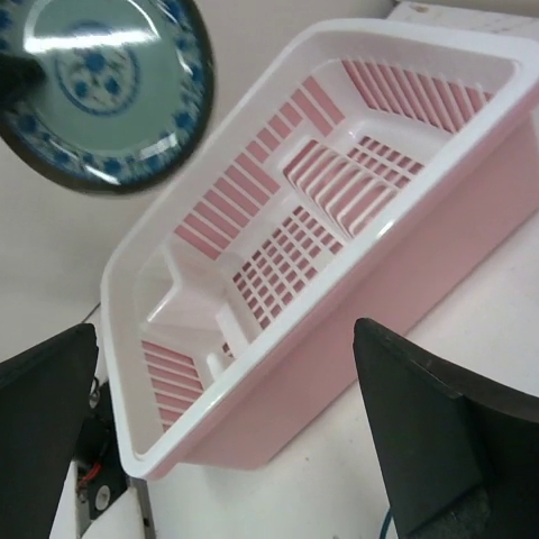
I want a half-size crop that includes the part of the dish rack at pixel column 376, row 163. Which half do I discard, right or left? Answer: left
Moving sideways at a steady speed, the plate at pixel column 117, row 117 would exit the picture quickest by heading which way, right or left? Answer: left
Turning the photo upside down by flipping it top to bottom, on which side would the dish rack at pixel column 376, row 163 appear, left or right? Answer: right
